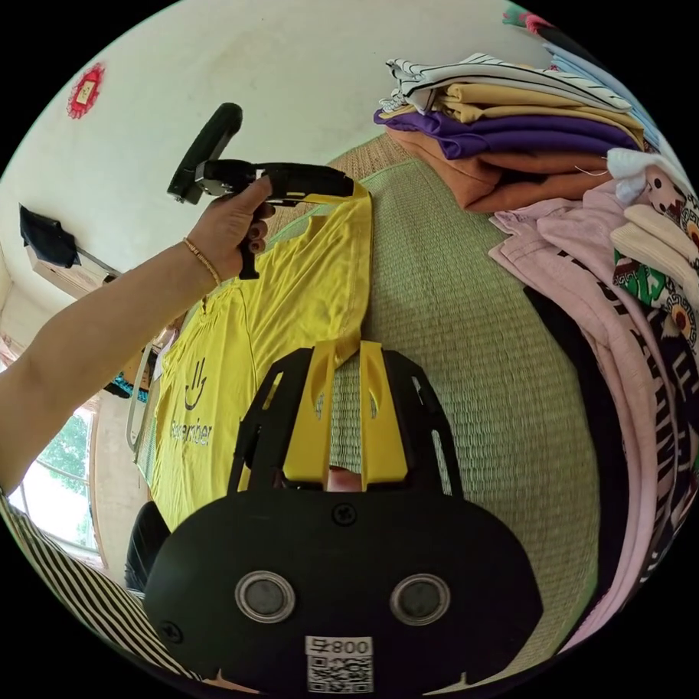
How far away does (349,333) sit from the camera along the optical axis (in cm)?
21.6

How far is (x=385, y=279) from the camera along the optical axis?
251 mm

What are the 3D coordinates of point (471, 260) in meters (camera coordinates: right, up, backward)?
(0.128, 0.093, -0.193)

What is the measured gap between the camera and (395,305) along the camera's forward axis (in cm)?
22.8

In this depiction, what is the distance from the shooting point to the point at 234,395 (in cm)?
34.4

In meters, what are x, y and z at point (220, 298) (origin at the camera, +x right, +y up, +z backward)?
(-0.405, 0.159, -0.592)

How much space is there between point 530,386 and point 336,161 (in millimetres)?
781

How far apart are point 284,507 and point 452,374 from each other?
16.2 cm

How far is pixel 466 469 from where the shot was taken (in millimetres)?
133

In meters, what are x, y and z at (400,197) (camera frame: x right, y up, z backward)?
(0.084, 0.245, -0.292)

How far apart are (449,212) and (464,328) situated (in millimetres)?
172

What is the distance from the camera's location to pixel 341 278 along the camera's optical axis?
11.22 inches

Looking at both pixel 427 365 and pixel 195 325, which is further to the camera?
pixel 195 325

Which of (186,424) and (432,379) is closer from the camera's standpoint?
(432,379)

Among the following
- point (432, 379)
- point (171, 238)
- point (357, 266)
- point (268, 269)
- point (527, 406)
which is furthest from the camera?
point (171, 238)

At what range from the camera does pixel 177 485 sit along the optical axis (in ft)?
1.262

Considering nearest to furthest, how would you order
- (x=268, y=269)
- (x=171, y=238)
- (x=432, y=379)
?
1. (x=432, y=379)
2. (x=268, y=269)
3. (x=171, y=238)

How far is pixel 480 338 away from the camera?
165 mm

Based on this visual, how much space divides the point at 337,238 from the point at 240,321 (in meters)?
0.276

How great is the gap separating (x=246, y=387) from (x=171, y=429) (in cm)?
49.5

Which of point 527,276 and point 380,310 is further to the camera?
point 380,310

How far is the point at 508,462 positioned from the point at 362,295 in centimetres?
22.2

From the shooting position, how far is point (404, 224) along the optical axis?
263mm
